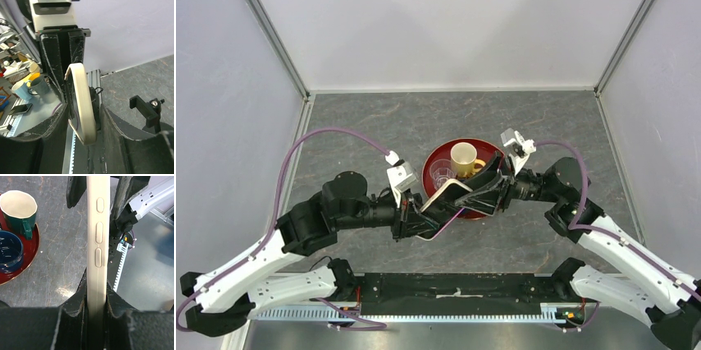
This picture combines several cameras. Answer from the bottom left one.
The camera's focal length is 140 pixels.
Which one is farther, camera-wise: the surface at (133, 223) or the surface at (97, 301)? The surface at (133, 223)
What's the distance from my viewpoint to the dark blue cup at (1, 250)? 407 millimeters
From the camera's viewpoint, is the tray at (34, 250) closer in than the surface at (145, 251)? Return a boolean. True
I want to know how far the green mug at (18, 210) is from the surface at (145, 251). 495 millimeters
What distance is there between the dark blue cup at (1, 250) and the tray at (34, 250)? 85 millimeters
